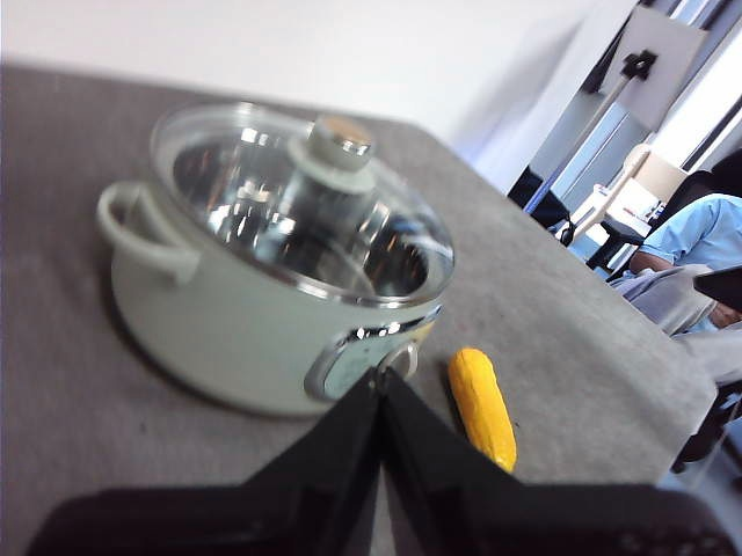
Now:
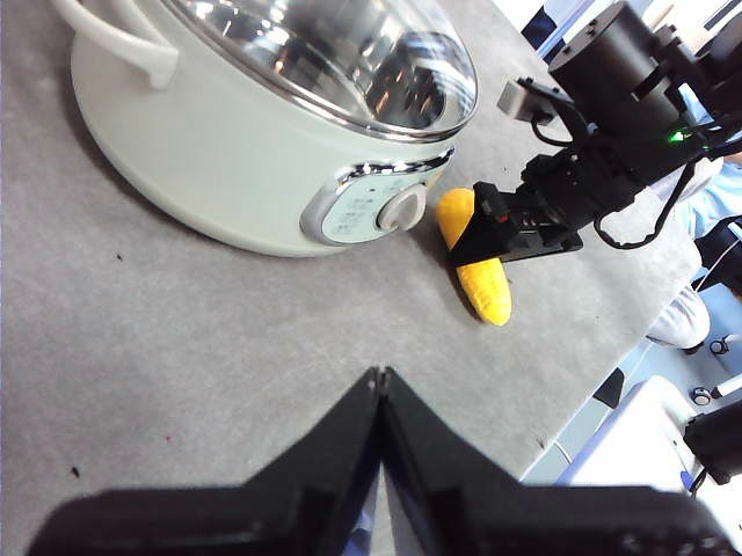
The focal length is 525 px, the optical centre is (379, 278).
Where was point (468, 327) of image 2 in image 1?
hidden
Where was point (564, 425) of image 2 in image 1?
out of view
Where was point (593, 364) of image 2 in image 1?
hidden
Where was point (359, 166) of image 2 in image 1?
[354, 331]
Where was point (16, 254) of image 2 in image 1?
[54, 433]
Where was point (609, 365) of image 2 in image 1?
hidden
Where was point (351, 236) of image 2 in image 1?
hidden
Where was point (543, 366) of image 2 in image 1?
hidden
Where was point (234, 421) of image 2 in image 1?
out of view
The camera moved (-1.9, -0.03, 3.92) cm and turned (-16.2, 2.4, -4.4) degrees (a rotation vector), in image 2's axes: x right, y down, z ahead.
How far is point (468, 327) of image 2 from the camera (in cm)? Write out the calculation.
In image 1: hidden, so can't triangulate
Depth by eye ≈ 44.8 cm
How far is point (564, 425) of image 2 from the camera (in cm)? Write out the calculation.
In image 1: out of view, so can't triangulate
Depth by eye ≈ 44.8 cm
